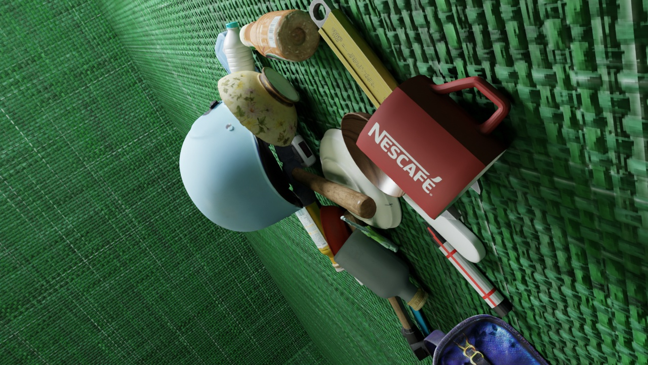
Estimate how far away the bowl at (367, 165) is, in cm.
56.3
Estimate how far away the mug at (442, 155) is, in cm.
40.1
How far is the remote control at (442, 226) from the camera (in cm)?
56.6
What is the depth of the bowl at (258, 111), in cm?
71.0
